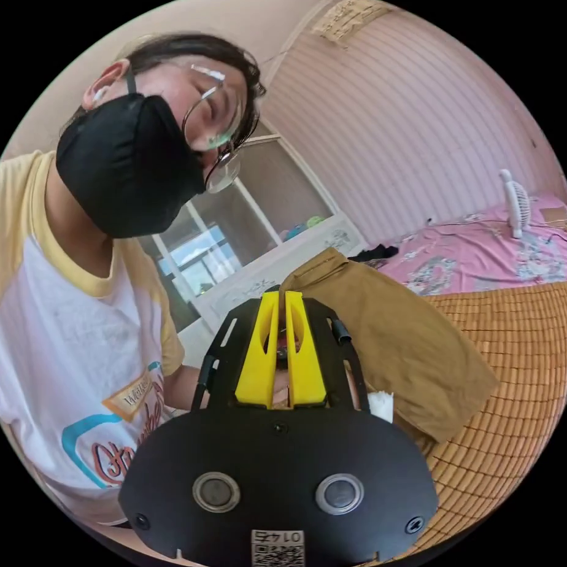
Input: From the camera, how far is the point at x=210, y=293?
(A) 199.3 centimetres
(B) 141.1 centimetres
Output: B
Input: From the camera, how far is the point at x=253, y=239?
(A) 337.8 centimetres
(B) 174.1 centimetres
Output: B
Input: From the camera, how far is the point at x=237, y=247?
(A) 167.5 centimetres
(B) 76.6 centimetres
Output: A
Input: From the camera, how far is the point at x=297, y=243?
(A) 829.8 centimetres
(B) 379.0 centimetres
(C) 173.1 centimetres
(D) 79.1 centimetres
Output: C
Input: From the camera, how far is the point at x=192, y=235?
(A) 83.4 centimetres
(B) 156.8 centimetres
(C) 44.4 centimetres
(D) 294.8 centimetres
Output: B
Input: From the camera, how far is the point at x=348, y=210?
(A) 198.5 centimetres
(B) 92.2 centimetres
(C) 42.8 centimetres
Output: A
